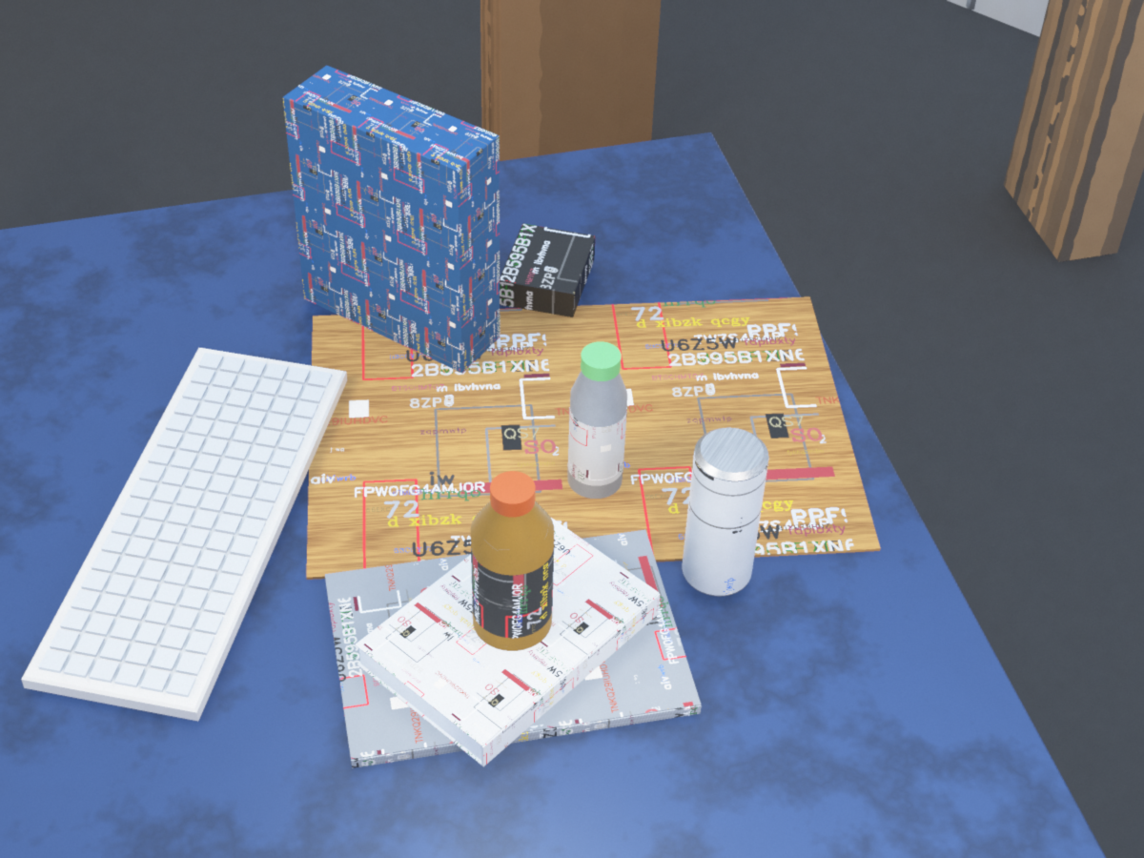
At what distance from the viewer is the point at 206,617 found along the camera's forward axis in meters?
1.283

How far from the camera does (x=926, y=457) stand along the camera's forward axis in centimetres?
273.4

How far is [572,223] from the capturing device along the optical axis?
165.2 cm

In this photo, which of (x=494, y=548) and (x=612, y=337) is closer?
(x=494, y=548)

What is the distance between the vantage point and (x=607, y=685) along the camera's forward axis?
4.125 feet

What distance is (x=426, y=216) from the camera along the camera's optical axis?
140.1 centimetres

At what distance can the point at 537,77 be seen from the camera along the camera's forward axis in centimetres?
300.0

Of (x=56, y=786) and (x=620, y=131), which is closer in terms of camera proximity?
(x=56, y=786)

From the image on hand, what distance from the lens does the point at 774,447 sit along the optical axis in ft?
4.741

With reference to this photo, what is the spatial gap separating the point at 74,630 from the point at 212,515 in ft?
0.458

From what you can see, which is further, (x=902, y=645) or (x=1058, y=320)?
(x=1058, y=320)

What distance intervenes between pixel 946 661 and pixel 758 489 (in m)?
0.195

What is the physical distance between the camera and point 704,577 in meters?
1.315

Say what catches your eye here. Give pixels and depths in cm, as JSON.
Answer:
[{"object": "can", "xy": [724, 510], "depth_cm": 125.9}]

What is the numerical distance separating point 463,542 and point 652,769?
247 mm

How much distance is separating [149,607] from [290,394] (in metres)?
0.238

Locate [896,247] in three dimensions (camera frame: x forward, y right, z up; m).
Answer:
(3.100, 0.571, 0.319)

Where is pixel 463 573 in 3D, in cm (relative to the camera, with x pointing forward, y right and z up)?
(129.7, -8.0, -10.6)
